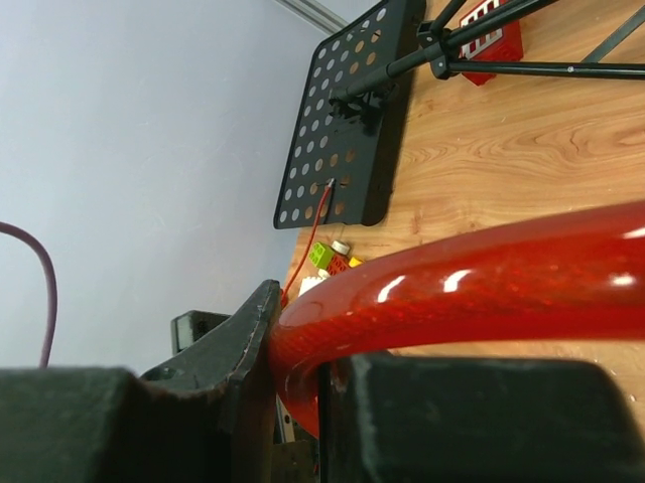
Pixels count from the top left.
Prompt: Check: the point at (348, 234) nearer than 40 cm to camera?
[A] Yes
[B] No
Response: [B] No

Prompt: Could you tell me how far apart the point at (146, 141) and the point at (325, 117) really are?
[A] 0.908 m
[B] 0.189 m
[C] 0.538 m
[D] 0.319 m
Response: [D] 0.319 m

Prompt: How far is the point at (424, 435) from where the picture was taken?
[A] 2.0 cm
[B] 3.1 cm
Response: [B] 3.1 cm

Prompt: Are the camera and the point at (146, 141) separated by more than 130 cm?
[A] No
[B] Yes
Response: [A] No

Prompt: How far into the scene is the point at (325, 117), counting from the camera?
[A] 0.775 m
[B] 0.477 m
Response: [A] 0.775 m

